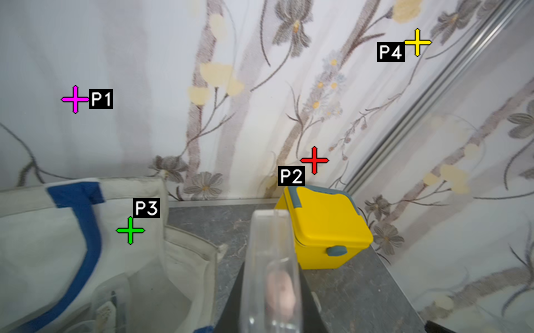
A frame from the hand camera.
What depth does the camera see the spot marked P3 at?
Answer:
26.5 cm
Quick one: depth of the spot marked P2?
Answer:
61.8 cm
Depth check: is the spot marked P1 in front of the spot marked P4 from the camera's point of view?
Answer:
yep
